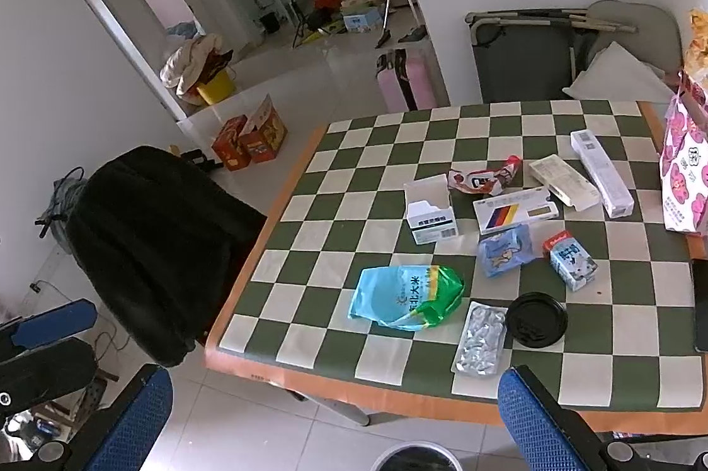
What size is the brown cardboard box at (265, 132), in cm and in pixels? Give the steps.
Actual size ~ 34.0 cm
Endpoints: (250, 156), (278, 114)
Apparent size = sqrt((278 - 250)**2 + (156 - 114)**2) = 50 px
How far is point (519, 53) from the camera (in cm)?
118.0
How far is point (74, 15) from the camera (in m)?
1.804
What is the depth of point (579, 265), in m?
0.497
